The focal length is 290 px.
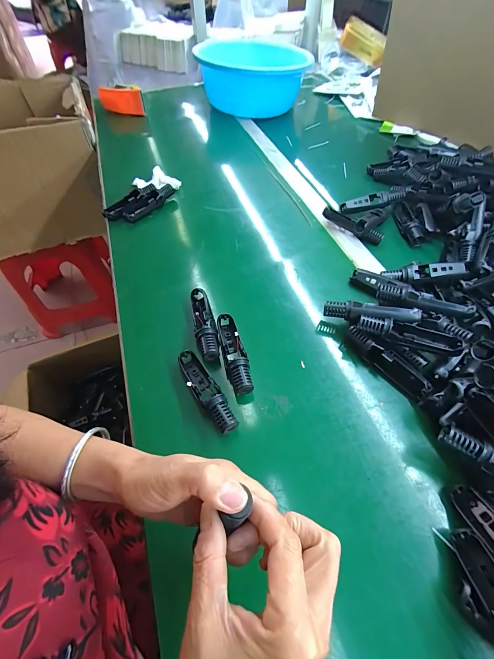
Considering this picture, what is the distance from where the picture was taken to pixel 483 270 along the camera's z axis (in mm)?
443

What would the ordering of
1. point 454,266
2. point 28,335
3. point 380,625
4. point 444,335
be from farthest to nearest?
point 28,335, point 454,266, point 444,335, point 380,625

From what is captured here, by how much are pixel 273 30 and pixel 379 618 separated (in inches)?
63.73

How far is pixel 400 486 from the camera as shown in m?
0.312

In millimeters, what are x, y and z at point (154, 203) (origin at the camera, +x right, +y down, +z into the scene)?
(-190, -258, 593)

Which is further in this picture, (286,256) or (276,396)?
(286,256)

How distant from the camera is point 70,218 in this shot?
916 millimetres

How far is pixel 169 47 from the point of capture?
1033 millimetres

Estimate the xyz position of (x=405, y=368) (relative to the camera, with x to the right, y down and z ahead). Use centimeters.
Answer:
(20.0, 4.9, 36.5)

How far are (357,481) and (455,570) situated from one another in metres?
0.105

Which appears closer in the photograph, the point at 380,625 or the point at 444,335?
the point at 380,625

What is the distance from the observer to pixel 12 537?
19.1cm

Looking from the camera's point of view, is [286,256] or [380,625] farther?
[286,256]

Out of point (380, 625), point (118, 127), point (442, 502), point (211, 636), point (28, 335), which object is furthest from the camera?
point (28, 335)

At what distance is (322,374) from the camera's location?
1.269 feet

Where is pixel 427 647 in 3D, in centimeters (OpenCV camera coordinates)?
(15.2, 26.7, 24.3)

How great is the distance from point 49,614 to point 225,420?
7.53 inches

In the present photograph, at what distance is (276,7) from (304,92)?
0.433 m

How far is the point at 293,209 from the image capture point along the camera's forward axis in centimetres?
59.3

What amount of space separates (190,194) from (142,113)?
0.517 meters

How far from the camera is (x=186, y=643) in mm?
159

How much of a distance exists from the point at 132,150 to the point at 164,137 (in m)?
0.108

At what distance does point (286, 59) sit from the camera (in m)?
0.883
